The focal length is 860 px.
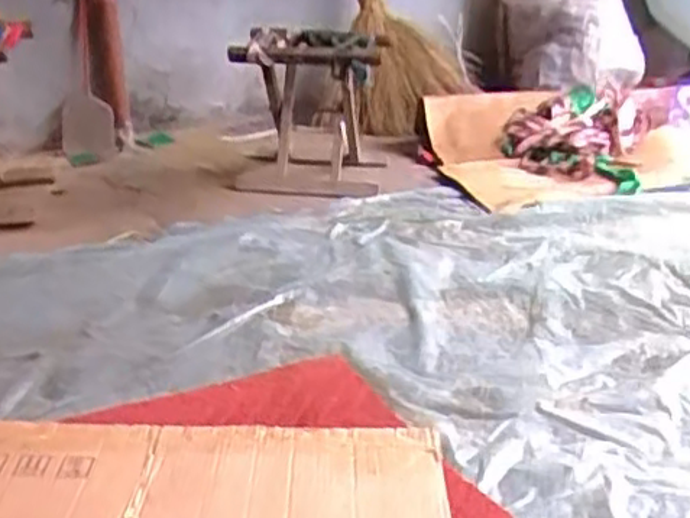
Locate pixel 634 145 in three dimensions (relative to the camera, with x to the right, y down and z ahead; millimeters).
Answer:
(602, -237, 1815)

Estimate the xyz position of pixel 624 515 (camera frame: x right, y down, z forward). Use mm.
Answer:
(271, 250, 848)

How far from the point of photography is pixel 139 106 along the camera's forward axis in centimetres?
191.8

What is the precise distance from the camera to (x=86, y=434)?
0.929 m

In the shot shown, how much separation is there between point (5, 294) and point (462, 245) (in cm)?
75.9

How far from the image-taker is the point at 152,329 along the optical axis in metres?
1.186

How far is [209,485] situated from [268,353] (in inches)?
10.84

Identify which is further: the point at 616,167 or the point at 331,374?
the point at 616,167

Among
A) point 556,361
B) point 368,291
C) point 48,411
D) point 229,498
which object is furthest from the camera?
point 368,291

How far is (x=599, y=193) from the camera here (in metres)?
1.557

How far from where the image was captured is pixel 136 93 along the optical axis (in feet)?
6.296

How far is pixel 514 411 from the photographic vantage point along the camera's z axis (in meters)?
1.019

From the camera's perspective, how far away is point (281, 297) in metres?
1.264

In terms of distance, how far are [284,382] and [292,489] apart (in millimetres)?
192

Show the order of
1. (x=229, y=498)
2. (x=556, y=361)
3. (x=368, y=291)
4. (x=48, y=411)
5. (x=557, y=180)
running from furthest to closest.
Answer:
(x=557, y=180) > (x=368, y=291) > (x=556, y=361) > (x=48, y=411) > (x=229, y=498)

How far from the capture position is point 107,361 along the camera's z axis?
1101mm

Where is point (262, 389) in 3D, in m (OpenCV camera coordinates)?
(-0.101, 0.160, 1.046)

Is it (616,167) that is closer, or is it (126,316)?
(126,316)

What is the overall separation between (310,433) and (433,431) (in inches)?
5.30

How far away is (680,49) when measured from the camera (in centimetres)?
226.5

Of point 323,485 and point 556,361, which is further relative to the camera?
point 556,361

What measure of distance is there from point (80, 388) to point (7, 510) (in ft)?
0.780

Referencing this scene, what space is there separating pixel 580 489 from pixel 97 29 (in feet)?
4.685
